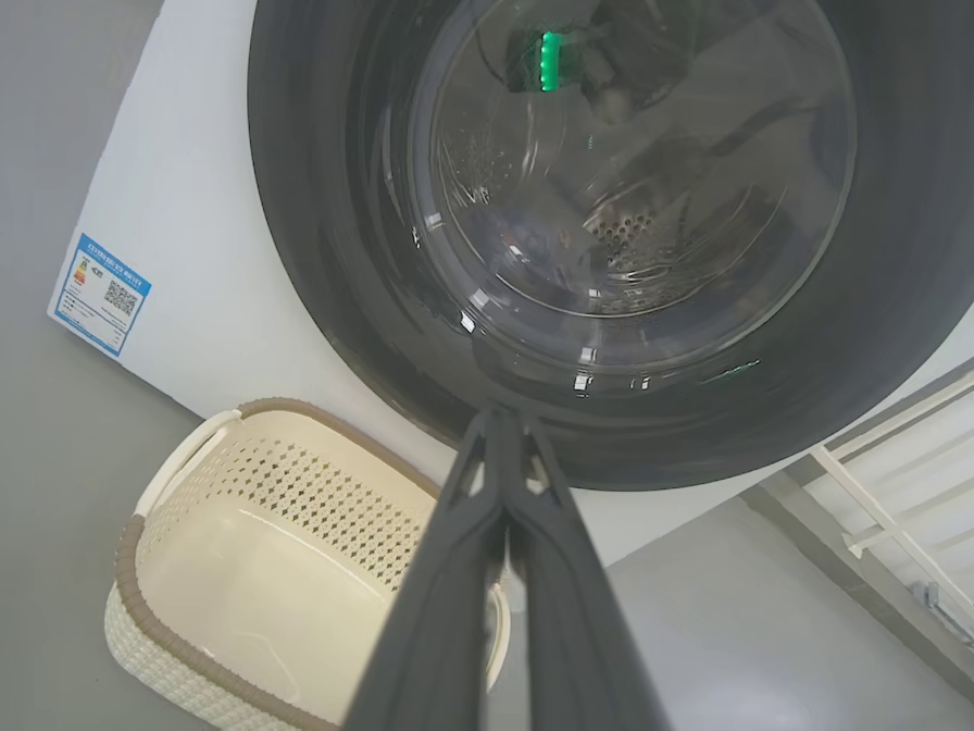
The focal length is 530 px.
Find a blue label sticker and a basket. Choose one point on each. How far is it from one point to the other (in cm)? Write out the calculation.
Blue label sticker: pixel (102, 297), depth ≈ 44.9 cm
Basket: pixel (282, 511), depth ≈ 50.8 cm
Gap in the image plane ≈ 24.4 cm
Depth gap = 50.8 − 44.9 = 5.9 cm
Distance = √(gap in the image plane² + depth gap²) = √(24.4² + 5.9²) = 25.1 cm
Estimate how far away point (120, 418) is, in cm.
47.4
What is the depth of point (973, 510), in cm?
110.8
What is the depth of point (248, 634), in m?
0.435
